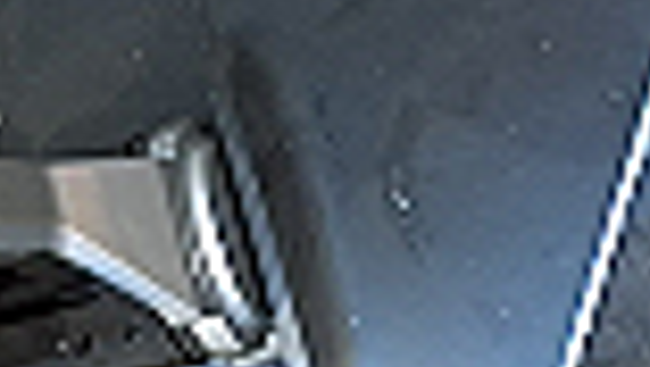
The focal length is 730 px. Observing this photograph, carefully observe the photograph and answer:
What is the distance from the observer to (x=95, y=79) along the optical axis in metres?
0.486

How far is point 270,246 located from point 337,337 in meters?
0.061

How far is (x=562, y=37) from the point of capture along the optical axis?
0.414 m

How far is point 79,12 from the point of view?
503 millimetres

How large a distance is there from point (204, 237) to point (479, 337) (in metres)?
0.154

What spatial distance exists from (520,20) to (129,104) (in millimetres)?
237

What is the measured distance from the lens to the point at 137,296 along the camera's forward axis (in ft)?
0.953

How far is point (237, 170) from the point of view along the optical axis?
1.328 feet

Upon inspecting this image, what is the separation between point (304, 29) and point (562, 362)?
8.87 inches

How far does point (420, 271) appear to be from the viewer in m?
0.402

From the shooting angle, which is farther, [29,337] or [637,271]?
[637,271]

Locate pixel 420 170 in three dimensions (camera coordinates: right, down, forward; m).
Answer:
(0.049, -0.006, 0.412)

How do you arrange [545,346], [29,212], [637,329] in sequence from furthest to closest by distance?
[637,329] > [545,346] > [29,212]

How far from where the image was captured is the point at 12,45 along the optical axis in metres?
0.510

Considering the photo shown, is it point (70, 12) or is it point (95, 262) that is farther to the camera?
point (70, 12)

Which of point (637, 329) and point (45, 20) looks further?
point (637, 329)

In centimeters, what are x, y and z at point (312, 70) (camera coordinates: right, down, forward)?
(-0.9, -6.4, 43.2)

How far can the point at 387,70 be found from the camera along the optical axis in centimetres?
42.5

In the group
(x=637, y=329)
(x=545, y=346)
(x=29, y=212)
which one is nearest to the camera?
(x=29, y=212)

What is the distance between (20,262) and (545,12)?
0.302 m

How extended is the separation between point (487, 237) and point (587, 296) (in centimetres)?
5.3

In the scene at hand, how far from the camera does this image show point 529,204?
15.80 inches

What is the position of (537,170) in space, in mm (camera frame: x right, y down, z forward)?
(104, -5, 404)
